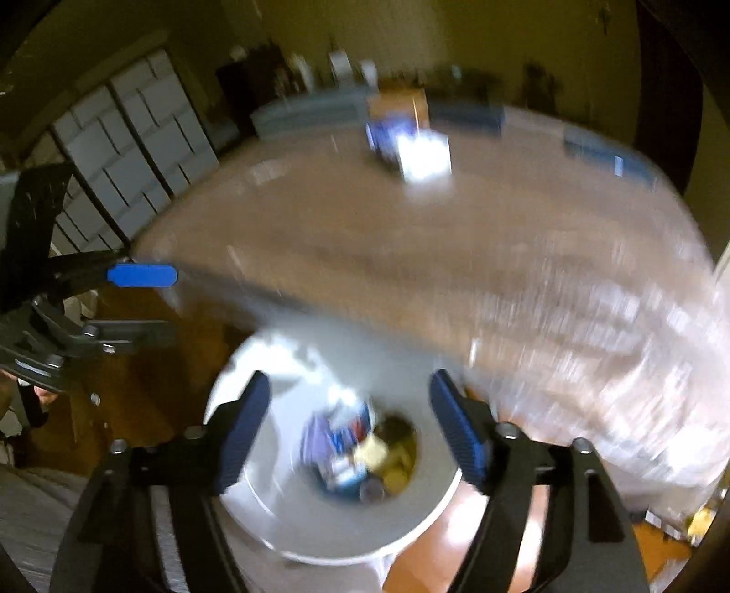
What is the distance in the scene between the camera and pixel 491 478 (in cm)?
6.3

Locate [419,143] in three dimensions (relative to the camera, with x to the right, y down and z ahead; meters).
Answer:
(0.062, -0.150, 0.222)

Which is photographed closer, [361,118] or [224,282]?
[224,282]

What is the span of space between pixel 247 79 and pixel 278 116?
271.6 cm

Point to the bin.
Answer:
(329, 543)

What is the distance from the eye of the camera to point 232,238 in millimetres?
243

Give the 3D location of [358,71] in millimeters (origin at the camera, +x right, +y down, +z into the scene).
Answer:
(48, -1845, 1631)

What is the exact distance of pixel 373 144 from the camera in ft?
0.920

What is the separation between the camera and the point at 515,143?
25.7cm

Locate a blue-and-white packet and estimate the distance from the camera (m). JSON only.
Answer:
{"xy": [411, 151], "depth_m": 0.219}

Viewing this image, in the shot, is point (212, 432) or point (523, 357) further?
point (523, 357)

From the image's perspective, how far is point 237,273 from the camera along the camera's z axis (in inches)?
8.30

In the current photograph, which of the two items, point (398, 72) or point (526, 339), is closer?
point (526, 339)

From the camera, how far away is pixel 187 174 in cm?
250.4

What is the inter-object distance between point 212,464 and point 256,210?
252 mm

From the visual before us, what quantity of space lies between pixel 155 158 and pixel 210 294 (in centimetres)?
309.3

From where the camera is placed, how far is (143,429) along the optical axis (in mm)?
1058

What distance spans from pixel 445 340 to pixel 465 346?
11 mm

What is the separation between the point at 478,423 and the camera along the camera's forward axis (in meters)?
0.082
